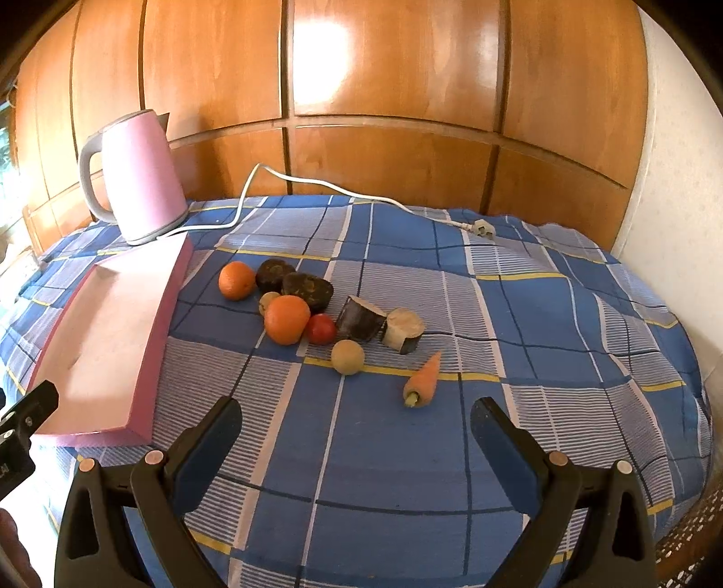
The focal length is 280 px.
What is the depth separation between pixel (372, 262) and pixel (357, 233), the farther of the two (centimetres)? Leave out the unit. Answer: 6.0
Given 4 cm, is pixel (375, 542) nearer the camera than that? Answer: No.
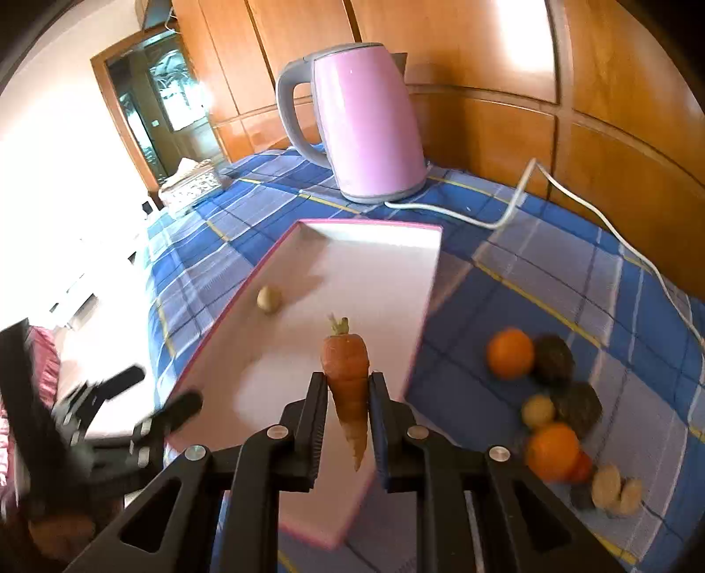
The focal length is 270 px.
What is the depth separation between pixel (312, 454) and pixel (234, 210), the farther of the two (centimetres)? Leave out the unit. Answer: 43.9
Given 30 cm, is pixel (221, 248) nearer the camera than that? Answer: No.
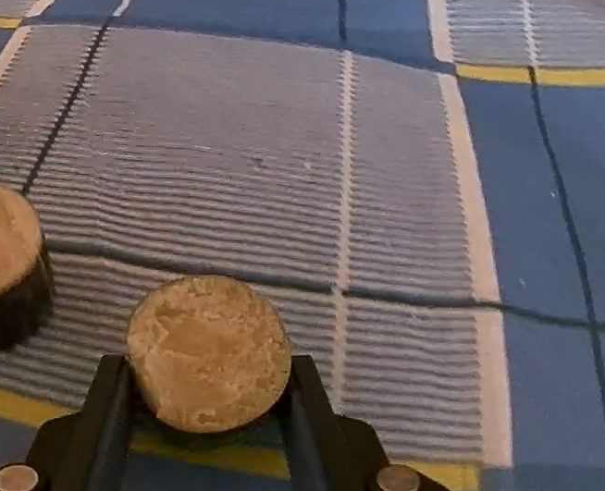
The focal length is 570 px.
What is the depth separation between pixel (161, 263) and pixel (82, 81), the farther of the two (centimetres)? Leave out the unit. Answer: 4.0
Given 40 cm, is pixel (14, 50) nearer the camera than that? Answer: Yes.
